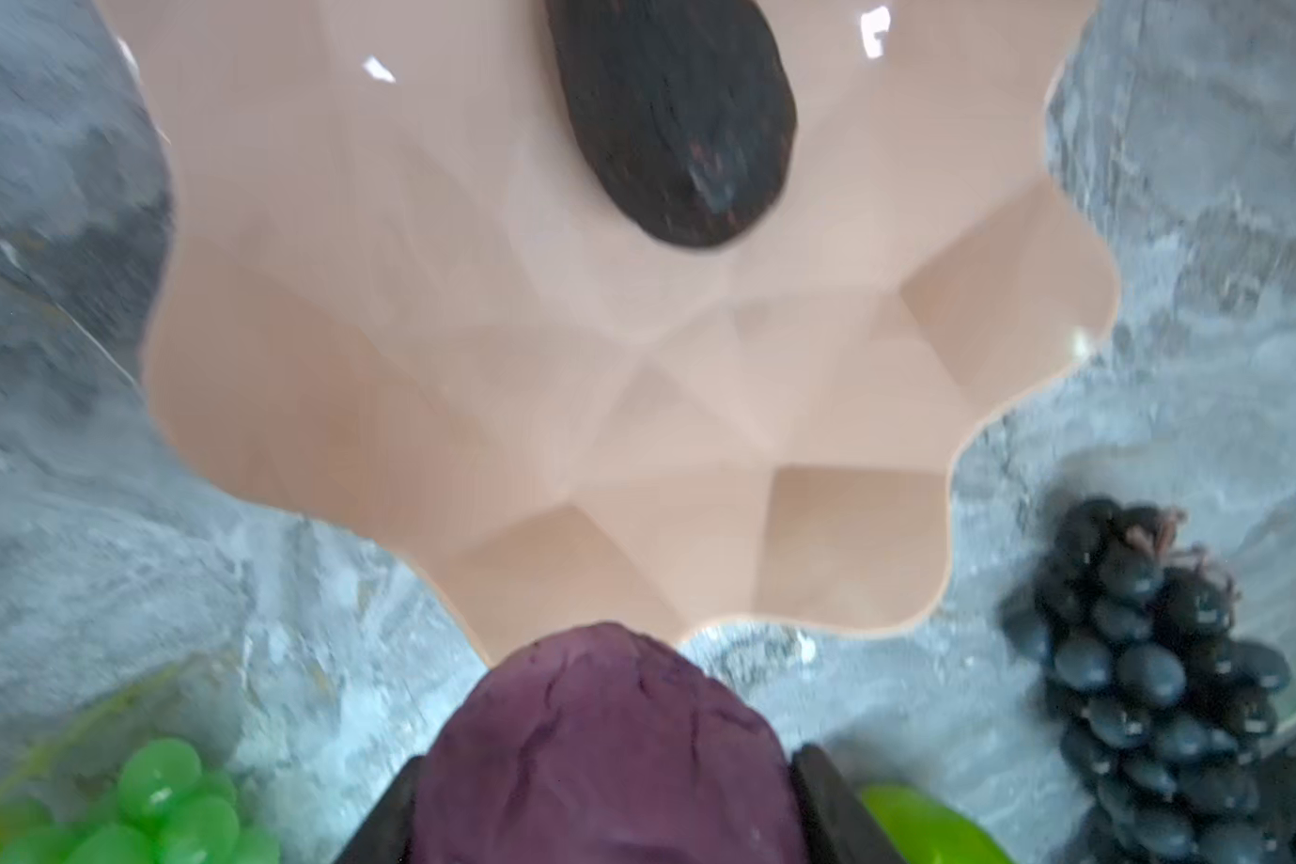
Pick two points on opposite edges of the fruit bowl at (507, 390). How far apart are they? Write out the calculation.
Real size ≈ 23.6 cm
Edge pixels: (169, 253), (1108, 253)
Size in the image = 1108 − 169 = 939 px
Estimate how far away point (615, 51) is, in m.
0.159
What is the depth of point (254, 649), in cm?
19.4
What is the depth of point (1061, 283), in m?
0.182
